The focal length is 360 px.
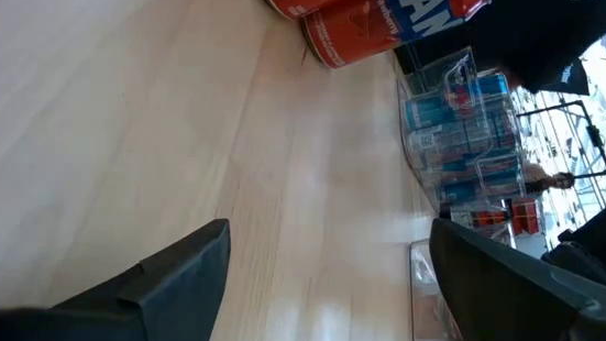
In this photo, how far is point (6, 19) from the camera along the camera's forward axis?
91mm

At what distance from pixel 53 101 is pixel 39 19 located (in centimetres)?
2.4

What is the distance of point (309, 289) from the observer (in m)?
0.199

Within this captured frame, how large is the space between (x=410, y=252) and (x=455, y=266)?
0.332 metres

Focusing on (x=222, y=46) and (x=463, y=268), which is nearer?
(x=463, y=268)

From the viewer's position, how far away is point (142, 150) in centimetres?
12.0

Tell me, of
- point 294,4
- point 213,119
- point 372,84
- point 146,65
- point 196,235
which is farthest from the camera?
point 372,84

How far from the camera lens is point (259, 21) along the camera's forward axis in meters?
0.211

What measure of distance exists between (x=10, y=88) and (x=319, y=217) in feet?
0.558

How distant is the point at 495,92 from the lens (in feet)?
1.575

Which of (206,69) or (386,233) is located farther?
(386,233)

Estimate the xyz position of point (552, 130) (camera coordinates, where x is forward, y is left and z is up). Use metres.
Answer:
(3.766, -2.613, 0.419)

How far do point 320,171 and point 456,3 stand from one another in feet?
0.451

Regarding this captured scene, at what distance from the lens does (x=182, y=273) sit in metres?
0.071

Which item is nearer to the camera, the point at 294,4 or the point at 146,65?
the point at 146,65

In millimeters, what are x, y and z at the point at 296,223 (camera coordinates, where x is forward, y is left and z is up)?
(201, 4, -30)

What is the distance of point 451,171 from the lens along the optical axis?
1.703ft

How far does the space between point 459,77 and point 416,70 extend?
0.273ft

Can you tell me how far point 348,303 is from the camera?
0.785ft

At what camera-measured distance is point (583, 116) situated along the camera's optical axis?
366.9cm

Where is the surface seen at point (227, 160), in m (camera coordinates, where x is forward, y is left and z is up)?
(0.159, 0.034, 0.005)

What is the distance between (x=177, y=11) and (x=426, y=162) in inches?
16.64

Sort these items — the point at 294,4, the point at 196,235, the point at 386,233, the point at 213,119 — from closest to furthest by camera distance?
the point at 196,235 < the point at 213,119 < the point at 294,4 < the point at 386,233
